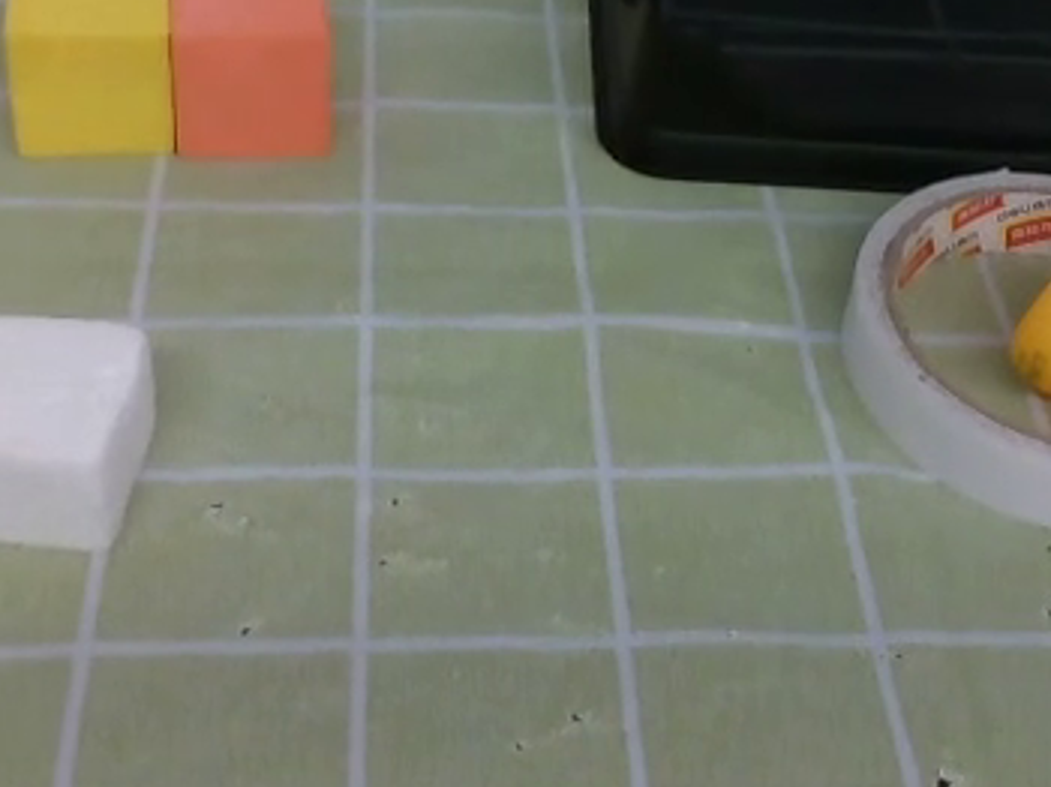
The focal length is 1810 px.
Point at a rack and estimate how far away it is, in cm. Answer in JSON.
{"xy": [998, 91], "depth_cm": 46.5}
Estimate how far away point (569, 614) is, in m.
0.357
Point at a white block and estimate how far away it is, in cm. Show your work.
Pixel: (40, 428)
Opposite edges: (22, 545), (49, 318)
Size in the image = √((49 - 22)² + (545 - 318)²) = 229 px
True size ≈ 4.4 cm
Depth = focal length × true size / size in the image = 1810 × 4.4 / 229 = 34.8 cm
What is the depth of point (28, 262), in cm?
42.1
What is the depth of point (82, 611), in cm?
34.6
